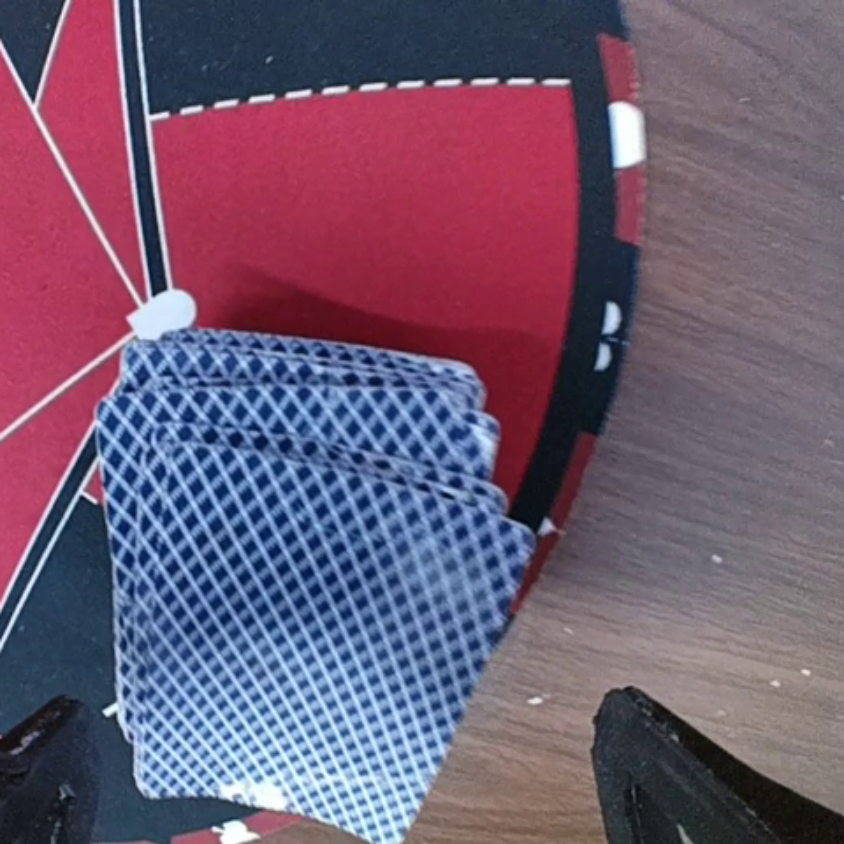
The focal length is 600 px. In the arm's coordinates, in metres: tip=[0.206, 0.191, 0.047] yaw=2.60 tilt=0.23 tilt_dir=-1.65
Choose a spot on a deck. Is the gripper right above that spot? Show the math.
Deck: pixel (294, 600)
Going straight down, the gripper lands at: (351, 706)
Offset right in the picture ~ -0.010 m
Offset up in the picture ~ 0.022 m
Picture right, in the arm's axes = (cos(yaw), sin(yaw)) = (cos(2.60), sin(2.60)) = (-0.857, 0.516)
Picture up, in the arm's axes = (-sin(yaw), cos(yaw)) = (-0.516, -0.857)
Move = offset right * picture right + offset up * picture up = -0.010 * (-0.857, 0.516) + 0.022 * (-0.516, -0.857) = (-0.003, -0.024) m
New position = tip + move = (0.206, 0.191) + (-0.003, -0.024) = (0.203, 0.167) m
Length of the move = sqrt((-0.003)**2 + (-0.024)**2) = 0.024 m
Lined up (within 0.02 m)? 0.024 >= 0.02, so no
